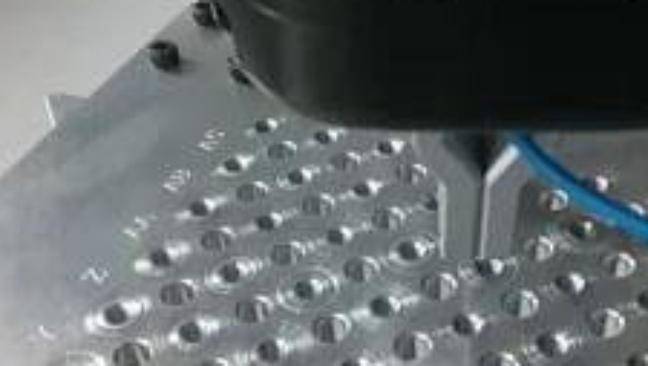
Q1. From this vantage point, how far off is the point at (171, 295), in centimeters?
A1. 21.9 cm

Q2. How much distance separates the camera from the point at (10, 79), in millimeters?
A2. 1650 mm

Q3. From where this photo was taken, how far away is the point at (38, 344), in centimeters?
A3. 21.1 cm

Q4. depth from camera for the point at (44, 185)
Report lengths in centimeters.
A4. 25.7 cm

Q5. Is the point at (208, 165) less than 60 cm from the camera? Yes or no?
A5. yes

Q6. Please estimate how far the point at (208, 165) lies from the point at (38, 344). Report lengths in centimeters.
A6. 7.2 cm

